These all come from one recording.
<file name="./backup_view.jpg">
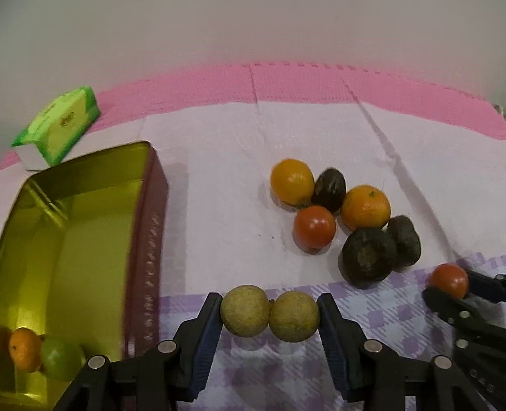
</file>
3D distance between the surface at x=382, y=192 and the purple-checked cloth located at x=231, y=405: 18.9 centimeters
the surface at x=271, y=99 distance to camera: 32.0 centimeters
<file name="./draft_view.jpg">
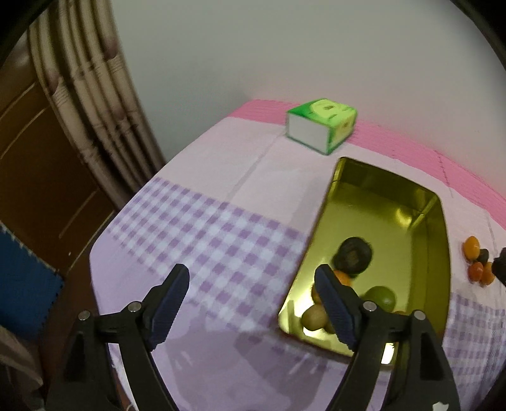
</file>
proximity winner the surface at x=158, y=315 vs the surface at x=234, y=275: the surface at x=158, y=315
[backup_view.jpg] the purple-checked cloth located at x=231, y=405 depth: 11.7 centimeters
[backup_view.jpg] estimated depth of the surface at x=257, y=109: 30.5 centimeters
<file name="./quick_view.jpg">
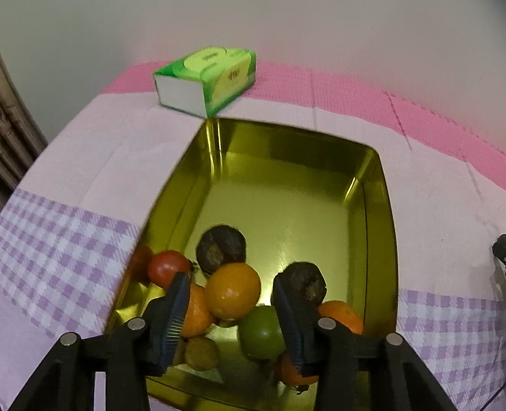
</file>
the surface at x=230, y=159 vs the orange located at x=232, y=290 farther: the surface at x=230, y=159
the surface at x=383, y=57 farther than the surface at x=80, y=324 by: 19.5 centimeters
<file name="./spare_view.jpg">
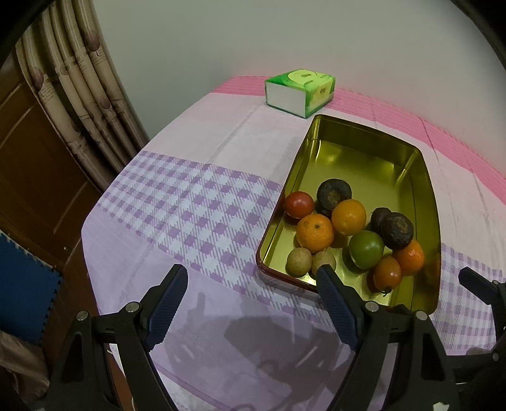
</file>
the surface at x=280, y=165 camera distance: 26.0 centimeters
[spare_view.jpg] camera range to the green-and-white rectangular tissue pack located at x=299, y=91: 28.8 centimeters
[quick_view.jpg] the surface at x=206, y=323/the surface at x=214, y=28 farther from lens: the surface at x=214, y=28
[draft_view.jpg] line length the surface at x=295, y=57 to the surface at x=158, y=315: 56.4 centimeters
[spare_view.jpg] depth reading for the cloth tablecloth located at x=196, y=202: 24.1 centimeters
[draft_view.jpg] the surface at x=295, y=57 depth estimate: 37.2 centimeters
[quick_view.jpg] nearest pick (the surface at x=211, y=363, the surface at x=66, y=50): the surface at x=211, y=363
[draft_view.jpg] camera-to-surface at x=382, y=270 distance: 18.8 centimeters
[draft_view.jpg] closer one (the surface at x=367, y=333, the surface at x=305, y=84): the surface at x=367, y=333
